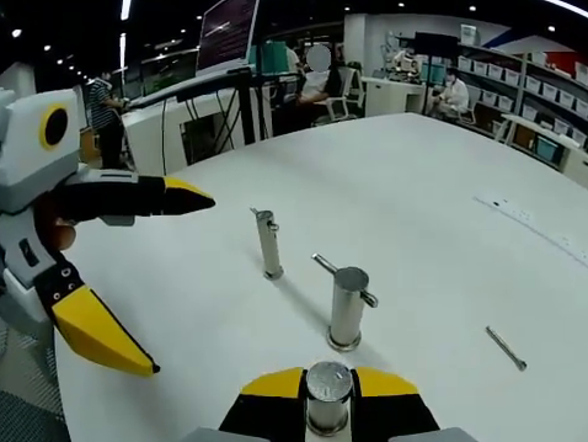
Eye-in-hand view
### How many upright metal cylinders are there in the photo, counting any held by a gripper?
Three cylinders

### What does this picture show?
Two robot grippers with yellow tips are at a white table with metal cylinders and pins, in a room where people are working.

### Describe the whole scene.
A robot gripper with yellow-tipped black fingers holds a metal cylinder over a white table, while another yellow-tipped gripper reaches in from the left. Two more metal cylinders with crosswise pins stand on the table, and a thin metal pin lies to the right. Behind the table is a workspace with people, a monitor and shelves of bins.

### Which is closer: the point at x=402, y=190, the point at x=249, y=281?
The point at x=249, y=281.

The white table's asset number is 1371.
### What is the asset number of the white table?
The white table's asset number is 1371.

